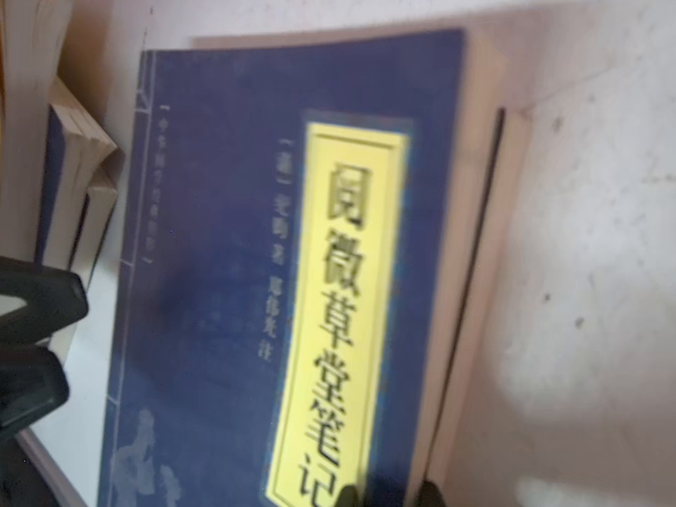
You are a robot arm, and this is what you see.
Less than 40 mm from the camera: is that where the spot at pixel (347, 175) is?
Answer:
nope
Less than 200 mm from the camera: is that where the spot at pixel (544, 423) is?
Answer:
yep
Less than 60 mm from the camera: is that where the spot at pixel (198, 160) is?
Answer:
nope
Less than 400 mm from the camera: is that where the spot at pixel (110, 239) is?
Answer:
yep
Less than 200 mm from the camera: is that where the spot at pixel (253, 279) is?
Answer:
yep
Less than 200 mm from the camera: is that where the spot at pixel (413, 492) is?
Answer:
yep
